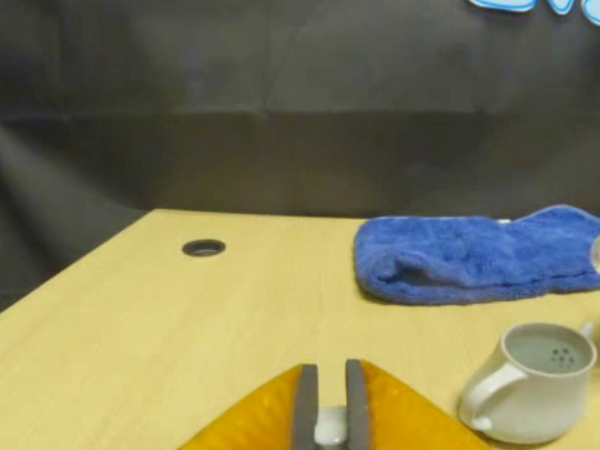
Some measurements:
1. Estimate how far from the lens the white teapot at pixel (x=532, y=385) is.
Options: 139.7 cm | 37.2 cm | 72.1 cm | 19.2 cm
19.2 cm
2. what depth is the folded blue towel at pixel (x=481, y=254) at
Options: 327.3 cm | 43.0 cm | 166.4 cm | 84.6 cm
43.0 cm
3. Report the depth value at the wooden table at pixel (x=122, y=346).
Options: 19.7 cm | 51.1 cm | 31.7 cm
31.7 cm
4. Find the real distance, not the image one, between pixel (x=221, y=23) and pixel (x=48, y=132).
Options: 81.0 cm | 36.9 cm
36.9 cm
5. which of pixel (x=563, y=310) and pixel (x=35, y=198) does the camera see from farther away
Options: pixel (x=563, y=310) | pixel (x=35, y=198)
pixel (x=35, y=198)
